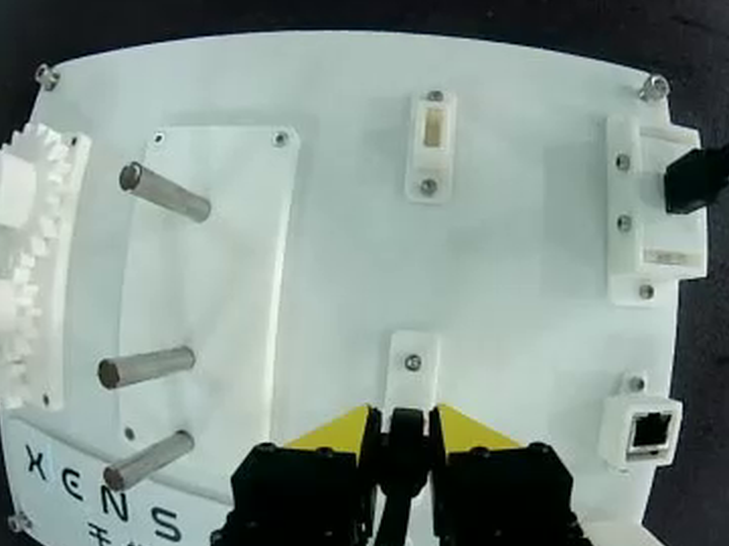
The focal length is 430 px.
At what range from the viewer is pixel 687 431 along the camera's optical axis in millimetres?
125

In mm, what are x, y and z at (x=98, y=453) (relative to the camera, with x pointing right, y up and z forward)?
(-113, -75, 142)

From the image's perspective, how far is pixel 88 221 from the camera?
150 mm

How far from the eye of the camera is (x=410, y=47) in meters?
0.140

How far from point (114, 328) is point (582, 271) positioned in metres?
0.170

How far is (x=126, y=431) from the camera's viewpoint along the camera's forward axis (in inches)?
5.47

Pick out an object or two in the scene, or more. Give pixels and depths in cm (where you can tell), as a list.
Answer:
- white plastic board (312,290): 13.7 cm
- square Ethernet socket (636,433): 10.6 cm
- small white socket block (414,369): 13.0 cm
- slim black USB connector (397,496)

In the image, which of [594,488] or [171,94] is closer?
[594,488]

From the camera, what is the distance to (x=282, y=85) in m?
0.144

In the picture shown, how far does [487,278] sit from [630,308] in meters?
0.052

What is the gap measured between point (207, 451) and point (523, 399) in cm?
10.8

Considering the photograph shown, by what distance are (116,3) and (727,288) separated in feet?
1.068

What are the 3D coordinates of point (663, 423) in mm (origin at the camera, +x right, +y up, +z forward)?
(91, -49, 104)

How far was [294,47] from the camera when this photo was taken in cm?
14.5

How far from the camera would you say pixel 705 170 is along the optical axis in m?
0.082

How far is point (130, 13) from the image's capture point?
167mm
